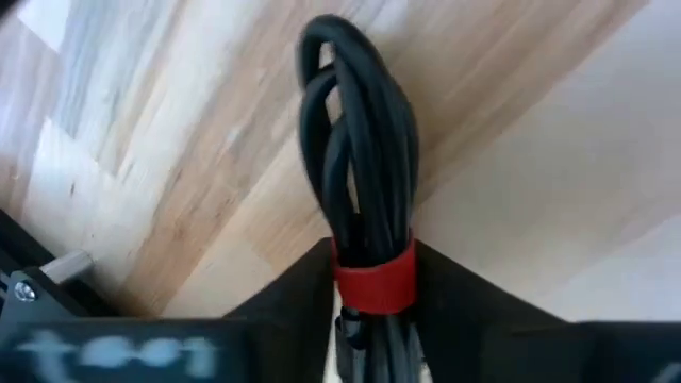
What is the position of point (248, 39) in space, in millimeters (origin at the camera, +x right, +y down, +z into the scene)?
(-28, -45, 100)

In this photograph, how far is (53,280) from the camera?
0.14 metres

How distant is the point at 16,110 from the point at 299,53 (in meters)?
0.13

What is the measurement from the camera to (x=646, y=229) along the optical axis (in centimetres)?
8.7

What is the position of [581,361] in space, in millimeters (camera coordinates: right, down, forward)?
(26, 18, 37)

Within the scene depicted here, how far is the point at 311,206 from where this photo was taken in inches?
4.44

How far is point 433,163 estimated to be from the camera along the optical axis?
97 millimetres

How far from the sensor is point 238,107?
10.9 cm

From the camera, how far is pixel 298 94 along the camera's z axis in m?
0.10

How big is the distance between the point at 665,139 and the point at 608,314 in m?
0.05

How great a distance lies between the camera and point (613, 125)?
0.08 m

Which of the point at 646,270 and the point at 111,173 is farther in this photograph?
the point at 111,173

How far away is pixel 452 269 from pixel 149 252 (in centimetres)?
12.3

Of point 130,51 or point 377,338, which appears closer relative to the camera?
point 377,338

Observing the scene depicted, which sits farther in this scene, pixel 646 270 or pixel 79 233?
pixel 79 233

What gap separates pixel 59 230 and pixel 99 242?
0.077ft

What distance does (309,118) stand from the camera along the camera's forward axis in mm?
83
